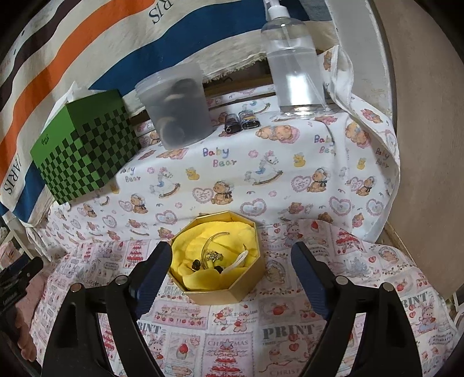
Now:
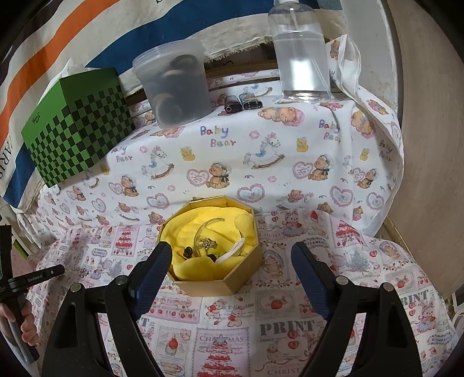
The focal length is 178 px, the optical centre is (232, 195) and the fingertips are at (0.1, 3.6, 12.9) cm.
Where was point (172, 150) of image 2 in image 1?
[178, 171]
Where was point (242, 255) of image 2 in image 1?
[246, 266]
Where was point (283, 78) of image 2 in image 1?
[278, 93]
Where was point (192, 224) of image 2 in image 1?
[199, 238]
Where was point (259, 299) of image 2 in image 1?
[262, 306]
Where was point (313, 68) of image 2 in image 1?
[307, 81]
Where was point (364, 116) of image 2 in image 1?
[359, 127]
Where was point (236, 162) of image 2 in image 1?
[238, 179]
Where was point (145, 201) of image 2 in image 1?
[154, 218]
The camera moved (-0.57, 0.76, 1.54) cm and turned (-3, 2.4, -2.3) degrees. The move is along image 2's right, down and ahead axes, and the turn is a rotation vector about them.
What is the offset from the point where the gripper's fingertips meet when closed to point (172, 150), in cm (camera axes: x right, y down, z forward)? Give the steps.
Match in image 1: (178, 171)
Lens distortion: small
With the camera's turn undone = (178, 171) rotated by (3, -2.4, 2.3) degrees = (170, 159)
Disparity in y = 159 - 150 = 9 px, too small to triangulate
Estimated depth: about 19.5 cm
Right of the camera: about -6.9 cm
Down from the camera: about -5.2 cm
From the fingertips = (right, down, depth) - fingertips = (-6.9, -5.2, 19.5) - (0.1, 3.6, 12.9) = (-7.0, -8.8, 6.6) cm
If I closed now, would that point be between the fingertips? no
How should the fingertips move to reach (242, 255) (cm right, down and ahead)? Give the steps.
Match in image 1: (246, 266)
Lens distortion: small
With the camera's turn undone = (246, 266) rotated by (3, -2.4, 2.3) degrees = (236, 256)
Disparity in x = 236 - 242 = -6 px, too small to triangulate
Estimated depth: about 16.6 cm
Right of the camera: about 1.0 cm
Down from the camera: about 5.8 cm
From the fingertips = (right, down, depth) - fingertips = (1.0, 5.8, 16.6) - (0.1, 3.6, 12.9) = (0.9, 2.2, 3.7) cm
If I closed now, would that point be between the fingertips? no
